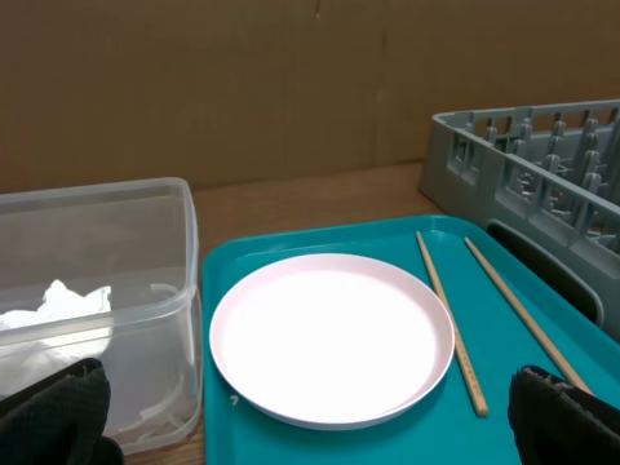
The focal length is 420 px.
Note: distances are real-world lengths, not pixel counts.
The distance separating point <35, 193> and point <141, 189> is roughly 85 mm.
The range from the camera to point <185, 38> is 509 mm.
As the crow flies, point <327, 441> to point <185, 38> is 472 mm.
Between point <572, 53> and point <288, 442>, the one that comes first in depth is point <288, 442>.
Point <327, 441> is at a depth of 262 mm.
In this image, point <156, 56> is behind point <35, 193> by roughly 166 mm.
distance from point <572, 53> to point <156, 56> is roughly 645 mm
